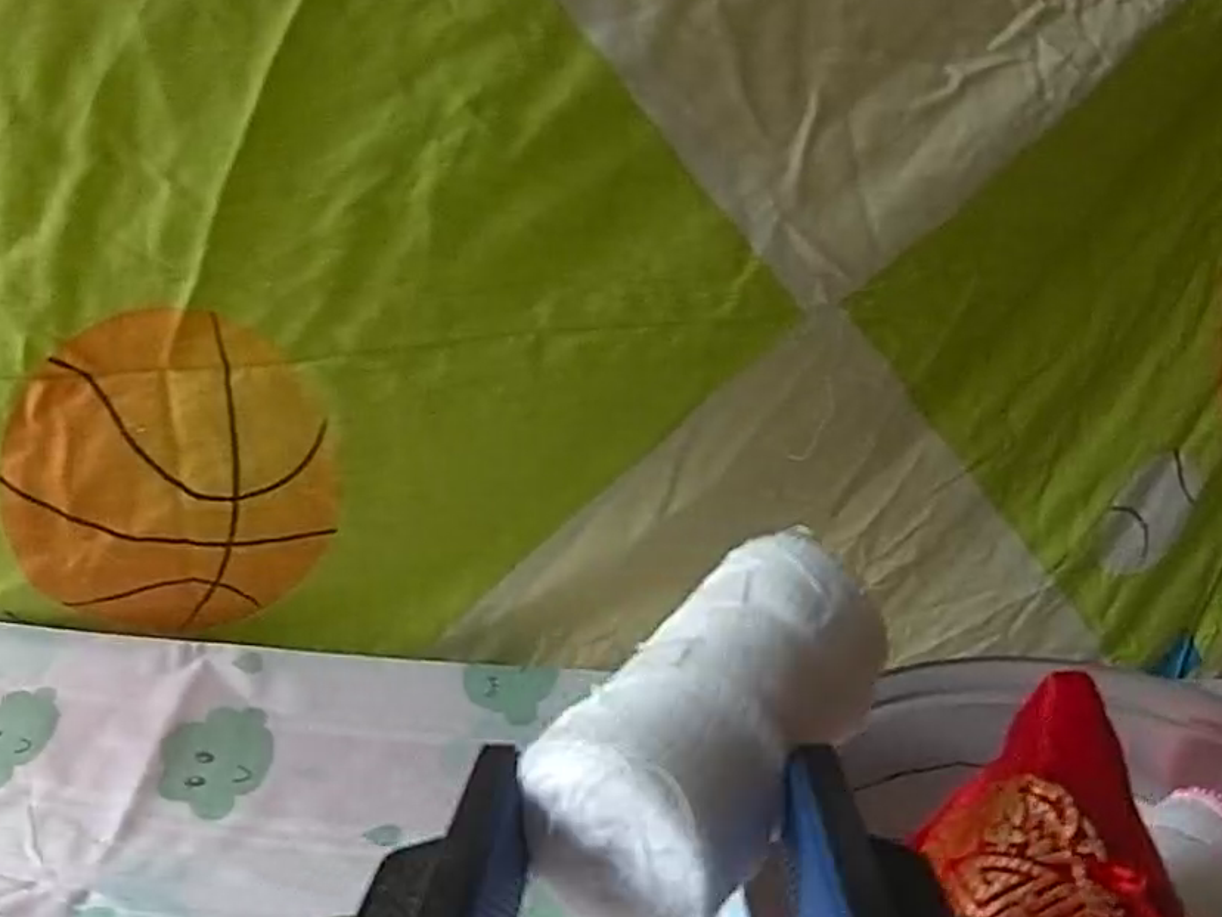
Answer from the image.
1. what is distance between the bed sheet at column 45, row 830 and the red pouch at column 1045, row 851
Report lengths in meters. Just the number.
0.291
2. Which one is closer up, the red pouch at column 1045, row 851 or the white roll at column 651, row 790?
white roll
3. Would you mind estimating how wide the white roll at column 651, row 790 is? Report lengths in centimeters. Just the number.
2.9
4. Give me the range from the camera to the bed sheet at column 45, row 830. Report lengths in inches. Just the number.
9.4
